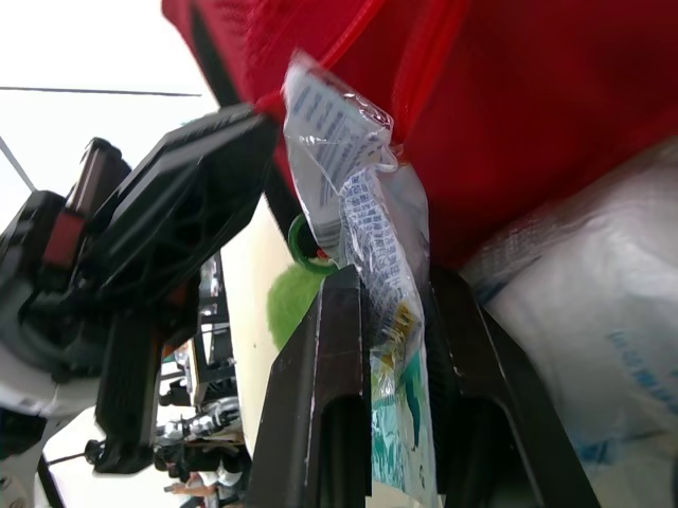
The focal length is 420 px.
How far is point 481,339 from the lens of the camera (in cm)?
6.4

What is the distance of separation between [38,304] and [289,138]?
92 millimetres

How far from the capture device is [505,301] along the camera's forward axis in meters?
0.082

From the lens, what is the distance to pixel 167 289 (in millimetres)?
128

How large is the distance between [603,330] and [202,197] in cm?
9.4

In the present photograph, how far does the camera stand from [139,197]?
0.107 m

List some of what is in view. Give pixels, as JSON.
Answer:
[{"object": "clear plastic packet", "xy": [350, 159]}]

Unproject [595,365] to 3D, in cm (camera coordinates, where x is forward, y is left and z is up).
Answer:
(7.0, -4.4, -2.0)

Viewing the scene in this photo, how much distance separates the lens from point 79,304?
12.0cm

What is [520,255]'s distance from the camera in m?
0.086

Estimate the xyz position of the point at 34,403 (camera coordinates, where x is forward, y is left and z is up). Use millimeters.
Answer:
(128, 97, -48)

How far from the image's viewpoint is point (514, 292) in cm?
8.2

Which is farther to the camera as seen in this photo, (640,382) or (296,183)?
(296,183)

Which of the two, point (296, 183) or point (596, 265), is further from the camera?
point (296, 183)

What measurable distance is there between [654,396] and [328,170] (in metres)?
0.070

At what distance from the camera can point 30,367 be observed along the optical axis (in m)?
0.124

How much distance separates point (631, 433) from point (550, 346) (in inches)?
0.71
